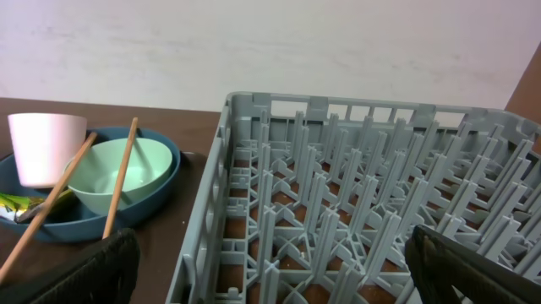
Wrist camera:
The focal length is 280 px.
- Would turning the camera left reduce the error in centring the mint green bowl at (93, 181)?
= yes
- Would tapping the mint green bowl at (93, 181) from the left move it closer to the middle of the image?
= yes
